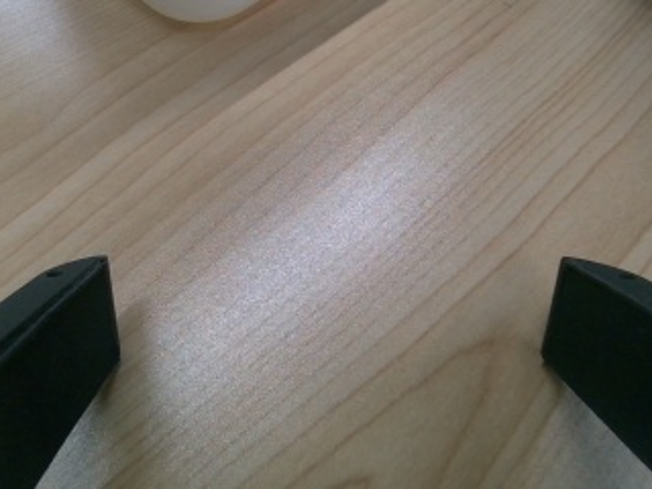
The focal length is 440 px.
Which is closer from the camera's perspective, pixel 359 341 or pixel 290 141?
pixel 359 341

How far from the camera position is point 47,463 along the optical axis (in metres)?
0.062

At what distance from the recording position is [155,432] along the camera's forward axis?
3.47 inches

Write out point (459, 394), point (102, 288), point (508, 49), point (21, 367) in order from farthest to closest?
point (508, 49)
point (459, 394)
point (102, 288)
point (21, 367)

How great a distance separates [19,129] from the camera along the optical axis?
0.120m

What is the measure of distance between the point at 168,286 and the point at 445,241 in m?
0.069

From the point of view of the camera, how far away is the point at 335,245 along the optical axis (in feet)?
0.362

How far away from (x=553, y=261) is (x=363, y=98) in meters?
0.068

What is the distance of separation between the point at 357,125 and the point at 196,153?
47mm

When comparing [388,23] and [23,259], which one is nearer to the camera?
[23,259]

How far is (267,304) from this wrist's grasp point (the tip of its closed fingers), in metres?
0.020

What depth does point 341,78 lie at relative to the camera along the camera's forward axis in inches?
5.35

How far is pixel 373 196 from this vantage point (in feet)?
0.386

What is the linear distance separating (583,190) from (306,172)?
74 mm

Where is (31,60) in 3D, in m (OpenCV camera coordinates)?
(-0.094, -0.059, 0.132)

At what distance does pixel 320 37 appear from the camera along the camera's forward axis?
14.4 centimetres

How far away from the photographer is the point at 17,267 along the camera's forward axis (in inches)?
4.00

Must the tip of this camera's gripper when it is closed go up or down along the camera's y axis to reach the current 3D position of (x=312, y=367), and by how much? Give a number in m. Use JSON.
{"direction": "down", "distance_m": 0.021}

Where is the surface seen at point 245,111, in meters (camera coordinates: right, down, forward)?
(-0.024, -0.039, 0.128)

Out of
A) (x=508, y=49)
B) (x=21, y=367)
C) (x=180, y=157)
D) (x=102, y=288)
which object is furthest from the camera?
(x=508, y=49)

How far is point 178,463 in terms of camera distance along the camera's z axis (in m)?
0.086

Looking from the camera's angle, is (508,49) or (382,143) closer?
(382,143)

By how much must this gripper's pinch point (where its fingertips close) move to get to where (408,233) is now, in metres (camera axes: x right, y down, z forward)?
(0.019, -0.009, 0.000)

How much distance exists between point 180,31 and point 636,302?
0.143m

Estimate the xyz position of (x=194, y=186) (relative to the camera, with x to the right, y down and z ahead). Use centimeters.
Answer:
(-3.5, -1.6, 11.5)

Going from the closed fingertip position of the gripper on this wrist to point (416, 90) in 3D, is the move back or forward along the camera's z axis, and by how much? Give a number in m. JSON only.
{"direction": "forward", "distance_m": 0.023}

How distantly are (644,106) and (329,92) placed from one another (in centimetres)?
9.4
